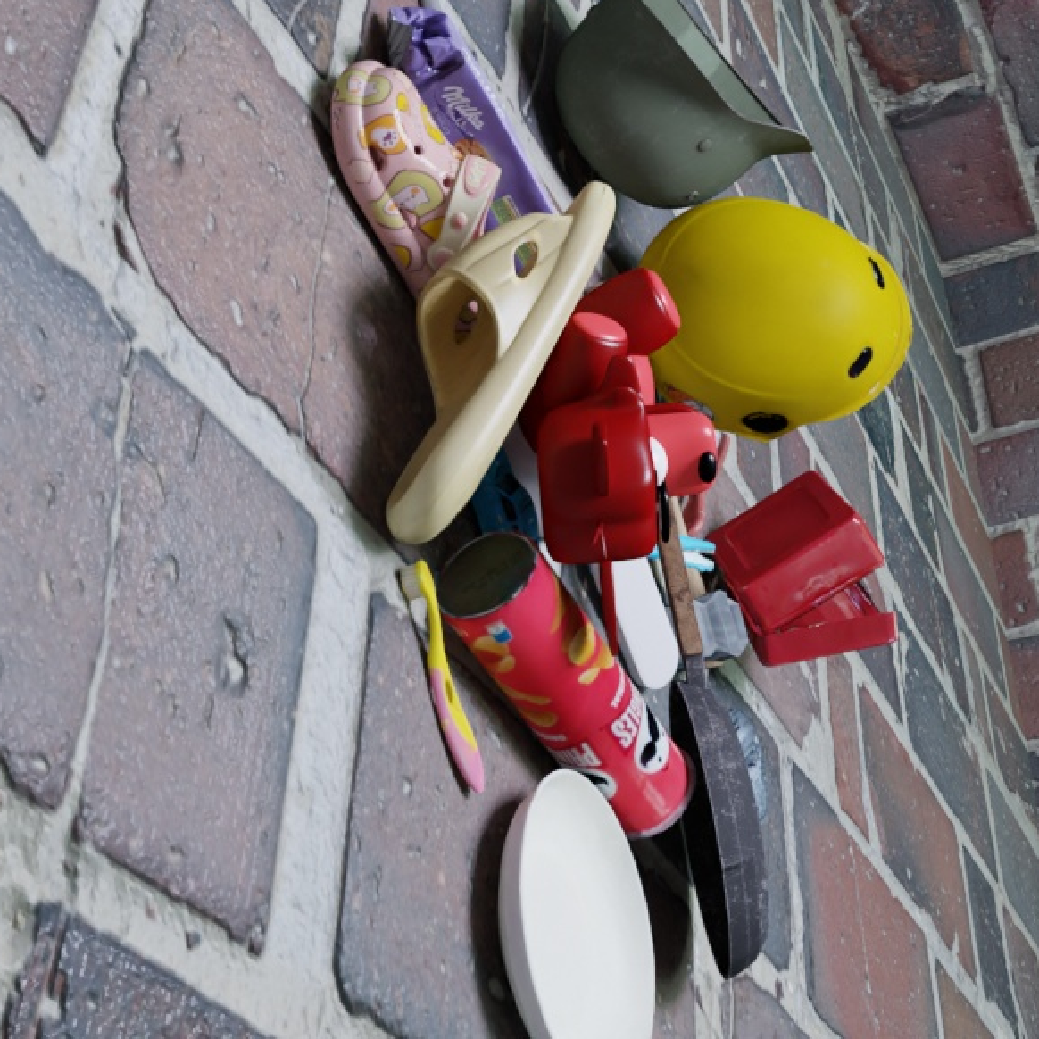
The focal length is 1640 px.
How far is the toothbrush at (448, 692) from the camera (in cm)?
91.5
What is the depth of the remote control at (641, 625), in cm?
119.6
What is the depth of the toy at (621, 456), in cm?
97.9
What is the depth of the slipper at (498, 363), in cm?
95.3
